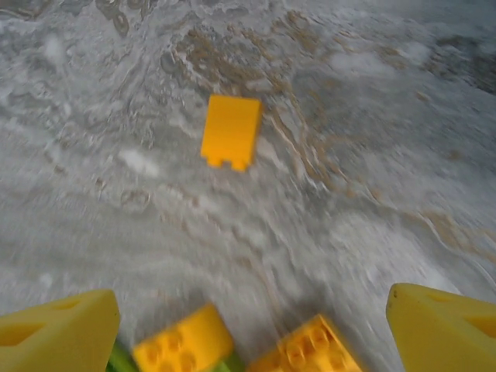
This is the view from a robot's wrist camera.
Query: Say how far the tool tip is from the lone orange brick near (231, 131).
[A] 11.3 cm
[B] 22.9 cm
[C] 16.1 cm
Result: A
